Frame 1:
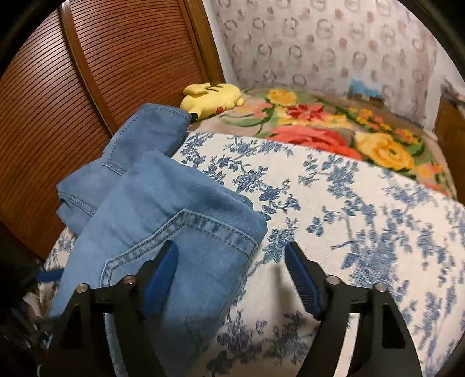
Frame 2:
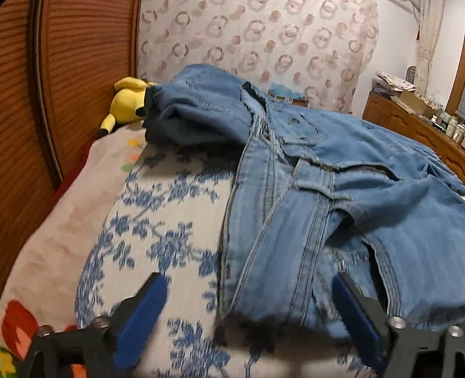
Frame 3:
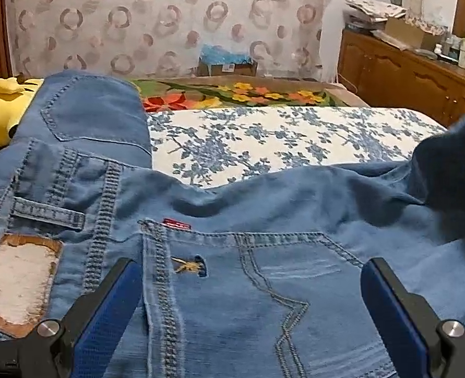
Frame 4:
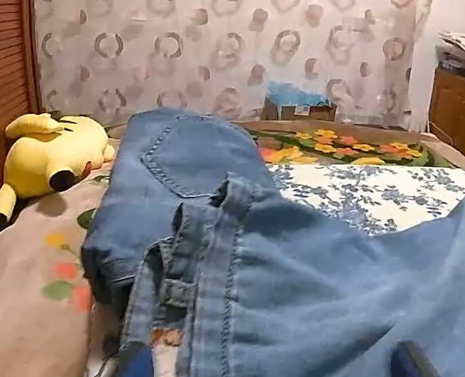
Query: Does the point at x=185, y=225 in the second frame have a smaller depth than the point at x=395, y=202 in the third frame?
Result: Yes.
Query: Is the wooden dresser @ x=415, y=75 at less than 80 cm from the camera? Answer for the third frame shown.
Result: No.
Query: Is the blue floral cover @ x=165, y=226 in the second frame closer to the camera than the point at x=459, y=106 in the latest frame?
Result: Yes.
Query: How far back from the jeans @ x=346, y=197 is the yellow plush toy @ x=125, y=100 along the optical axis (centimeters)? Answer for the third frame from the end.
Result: 64.1 cm.
